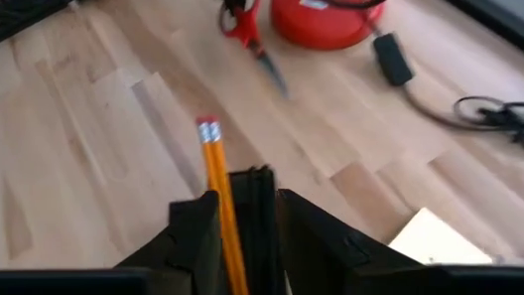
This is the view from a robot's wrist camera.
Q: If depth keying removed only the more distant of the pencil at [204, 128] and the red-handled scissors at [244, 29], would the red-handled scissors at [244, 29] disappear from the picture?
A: yes
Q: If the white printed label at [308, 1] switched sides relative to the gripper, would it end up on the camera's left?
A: yes
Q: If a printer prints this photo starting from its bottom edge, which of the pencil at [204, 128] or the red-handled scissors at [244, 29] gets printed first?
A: the pencil
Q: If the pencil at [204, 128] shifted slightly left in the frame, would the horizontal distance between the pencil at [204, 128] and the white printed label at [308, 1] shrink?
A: no
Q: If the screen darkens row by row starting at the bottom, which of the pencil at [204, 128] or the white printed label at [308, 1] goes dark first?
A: the pencil
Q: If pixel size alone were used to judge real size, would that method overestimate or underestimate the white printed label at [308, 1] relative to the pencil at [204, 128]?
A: underestimate
